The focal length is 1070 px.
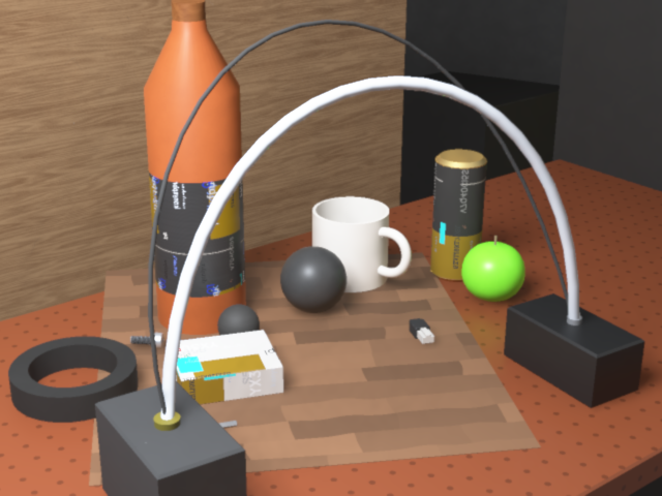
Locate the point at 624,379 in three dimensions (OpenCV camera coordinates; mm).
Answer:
(251, 113, 919)

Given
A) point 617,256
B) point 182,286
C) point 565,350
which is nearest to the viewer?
point 182,286

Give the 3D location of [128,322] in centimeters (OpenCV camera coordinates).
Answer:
(-19.9, 7.4, 105.0)

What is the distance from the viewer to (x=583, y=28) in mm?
1448

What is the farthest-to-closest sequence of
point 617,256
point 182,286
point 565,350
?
point 617,256 → point 565,350 → point 182,286

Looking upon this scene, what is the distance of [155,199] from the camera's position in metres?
0.99

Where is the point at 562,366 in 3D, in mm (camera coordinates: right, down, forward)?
(200, 103, 927)

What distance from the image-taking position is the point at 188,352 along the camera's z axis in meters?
0.94

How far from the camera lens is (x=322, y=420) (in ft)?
2.92

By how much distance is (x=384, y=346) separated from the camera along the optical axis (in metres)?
1.01

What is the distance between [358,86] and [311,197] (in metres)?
0.97

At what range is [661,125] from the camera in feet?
4.56

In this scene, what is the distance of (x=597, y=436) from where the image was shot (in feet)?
2.86

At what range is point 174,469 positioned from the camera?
2.263 ft

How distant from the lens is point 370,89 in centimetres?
77.6

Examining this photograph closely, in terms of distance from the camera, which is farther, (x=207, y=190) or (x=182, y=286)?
(x=207, y=190)

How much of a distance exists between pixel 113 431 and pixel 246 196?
3.066 ft

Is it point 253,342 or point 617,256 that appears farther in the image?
point 617,256

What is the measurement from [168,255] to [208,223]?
0.27m

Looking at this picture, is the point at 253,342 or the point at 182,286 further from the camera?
the point at 253,342

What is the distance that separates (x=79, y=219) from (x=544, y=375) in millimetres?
772

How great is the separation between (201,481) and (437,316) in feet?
1.38

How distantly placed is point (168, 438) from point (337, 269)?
0.36 m
